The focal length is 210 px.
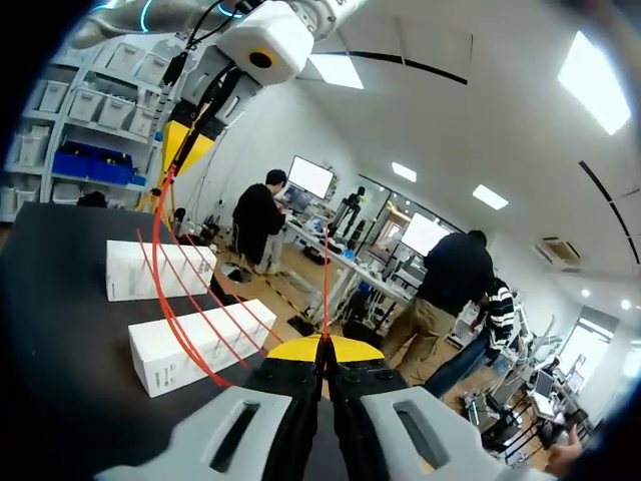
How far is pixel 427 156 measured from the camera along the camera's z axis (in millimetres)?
2982

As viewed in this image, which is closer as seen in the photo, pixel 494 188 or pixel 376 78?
pixel 376 78

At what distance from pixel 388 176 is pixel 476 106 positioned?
12.558 feet

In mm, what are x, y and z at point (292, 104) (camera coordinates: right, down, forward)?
(-523, -2230, 2786)

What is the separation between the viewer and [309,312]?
6.979 ft

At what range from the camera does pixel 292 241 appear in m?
4.358

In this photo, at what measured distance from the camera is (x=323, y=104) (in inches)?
124.82

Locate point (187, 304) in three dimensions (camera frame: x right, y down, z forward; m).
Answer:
(-0.328, 0.140, 0.411)

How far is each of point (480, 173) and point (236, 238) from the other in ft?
10.649

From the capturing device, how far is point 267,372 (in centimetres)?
6.2

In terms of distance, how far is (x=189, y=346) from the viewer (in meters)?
0.215

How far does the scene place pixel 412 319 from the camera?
4.522 ft

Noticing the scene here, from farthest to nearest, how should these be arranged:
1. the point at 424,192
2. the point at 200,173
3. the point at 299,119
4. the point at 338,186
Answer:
the point at 338,186
the point at 424,192
the point at 299,119
the point at 200,173

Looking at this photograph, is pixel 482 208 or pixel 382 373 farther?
pixel 482 208

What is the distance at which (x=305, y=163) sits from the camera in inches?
97.16

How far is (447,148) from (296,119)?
7.866ft

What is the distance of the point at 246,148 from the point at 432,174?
3270 millimetres

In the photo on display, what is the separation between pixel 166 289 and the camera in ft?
1.207

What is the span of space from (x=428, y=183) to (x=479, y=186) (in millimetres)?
1494

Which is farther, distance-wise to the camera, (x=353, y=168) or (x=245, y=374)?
(x=353, y=168)

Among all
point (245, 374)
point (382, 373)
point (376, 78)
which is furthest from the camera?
point (376, 78)

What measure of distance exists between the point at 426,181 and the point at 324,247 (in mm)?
3353

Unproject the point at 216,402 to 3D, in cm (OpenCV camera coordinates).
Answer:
(-3.2, 4.5, 4.2)
